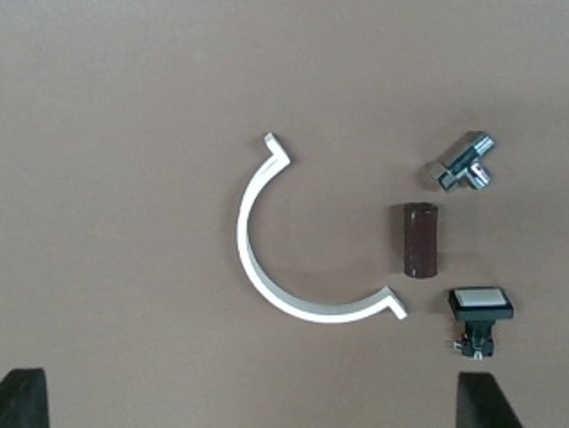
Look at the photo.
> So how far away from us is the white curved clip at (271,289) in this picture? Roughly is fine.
about 62 cm
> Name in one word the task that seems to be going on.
Picking
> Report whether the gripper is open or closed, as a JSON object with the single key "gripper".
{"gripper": "open"}
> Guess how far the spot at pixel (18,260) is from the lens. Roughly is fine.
about 63 cm
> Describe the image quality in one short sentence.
The image is slightly soft and grainy, with fairly even, dim lighting.
